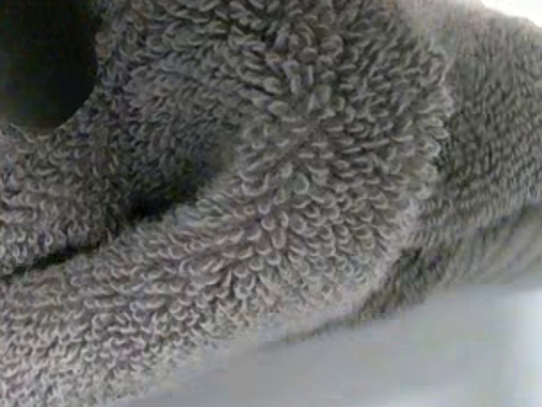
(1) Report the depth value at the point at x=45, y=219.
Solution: About 15.2 cm
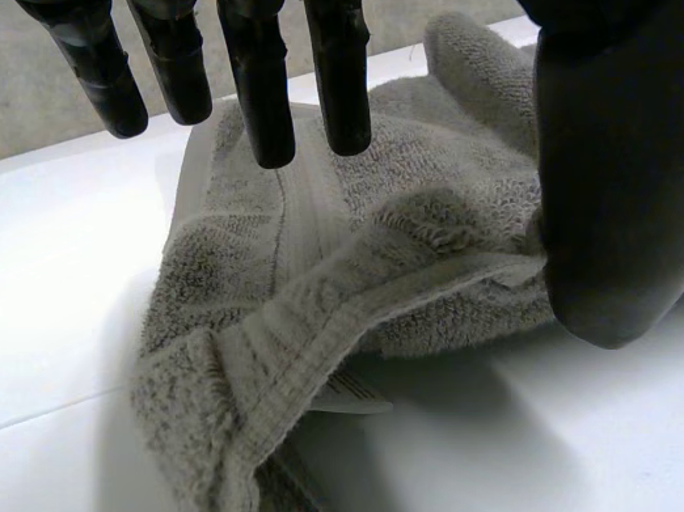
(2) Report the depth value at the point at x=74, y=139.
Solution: About 63.5 cm
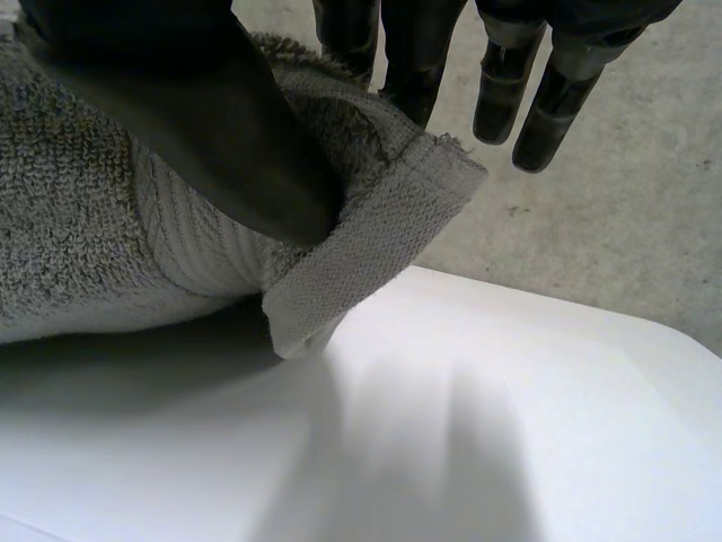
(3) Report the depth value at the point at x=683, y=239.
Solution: About 56.7 cm
